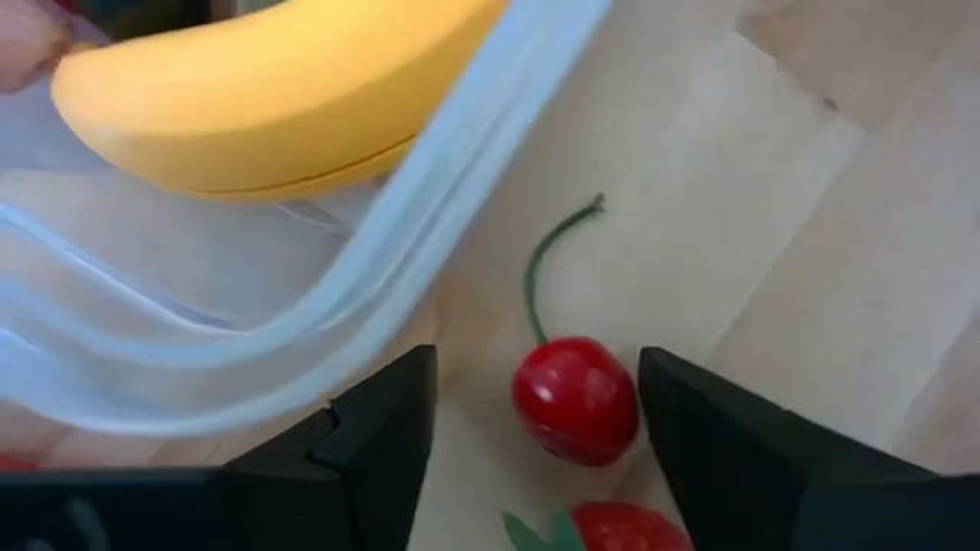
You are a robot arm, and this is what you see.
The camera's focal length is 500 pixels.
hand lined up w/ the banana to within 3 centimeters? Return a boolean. False
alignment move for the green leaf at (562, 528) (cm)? 0.5 centimeters to the right / 3.3 centimeters down
